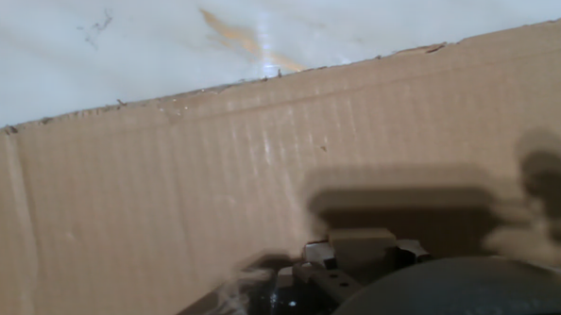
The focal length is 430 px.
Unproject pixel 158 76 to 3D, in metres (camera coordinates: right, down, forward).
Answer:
(-0.066, -0.044, 0.233)

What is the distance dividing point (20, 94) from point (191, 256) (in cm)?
12.8

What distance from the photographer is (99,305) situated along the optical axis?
0.229m

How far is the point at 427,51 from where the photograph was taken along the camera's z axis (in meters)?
0.225

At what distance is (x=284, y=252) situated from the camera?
0.741 ft

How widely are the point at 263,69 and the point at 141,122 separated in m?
0.071

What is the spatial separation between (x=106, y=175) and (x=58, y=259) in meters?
0.051

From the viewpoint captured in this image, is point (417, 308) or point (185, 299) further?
point (185, 299)

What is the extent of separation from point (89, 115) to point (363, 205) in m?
0.153

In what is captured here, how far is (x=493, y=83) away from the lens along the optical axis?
0.223m

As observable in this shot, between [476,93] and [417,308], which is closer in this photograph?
[417,308]

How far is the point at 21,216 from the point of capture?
0.230 metres

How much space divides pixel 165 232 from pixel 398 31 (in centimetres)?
16.4

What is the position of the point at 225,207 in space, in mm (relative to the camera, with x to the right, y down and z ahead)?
(-29, 26, 227)

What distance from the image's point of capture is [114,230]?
22.9cm

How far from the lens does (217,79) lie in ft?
0.761

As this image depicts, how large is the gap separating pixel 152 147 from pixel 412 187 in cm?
13.9

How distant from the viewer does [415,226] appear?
224mm

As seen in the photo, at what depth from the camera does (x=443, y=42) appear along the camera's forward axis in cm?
22.6

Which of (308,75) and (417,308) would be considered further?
(308,75)

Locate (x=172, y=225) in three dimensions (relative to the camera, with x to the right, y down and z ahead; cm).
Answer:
(-5.7, 3.6, 22.8)
